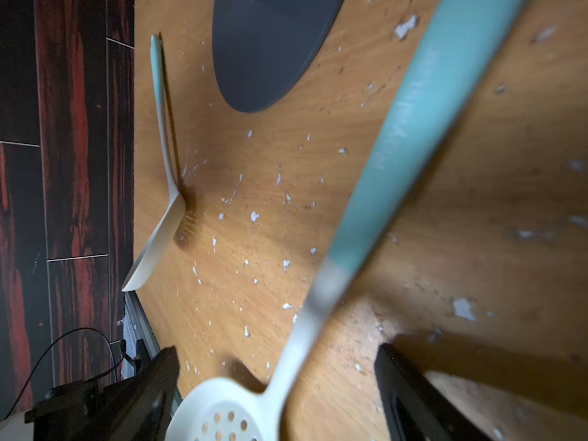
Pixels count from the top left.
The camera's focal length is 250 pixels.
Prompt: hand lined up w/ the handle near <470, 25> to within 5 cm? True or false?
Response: false

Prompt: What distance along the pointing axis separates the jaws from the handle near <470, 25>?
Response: Still 0.7 in.

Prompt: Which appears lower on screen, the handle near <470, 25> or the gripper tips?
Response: The gripper tips are lower in the photo.

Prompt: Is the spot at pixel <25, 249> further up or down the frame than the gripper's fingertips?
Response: The spot at pixel <25, 249> is further up in the frame.

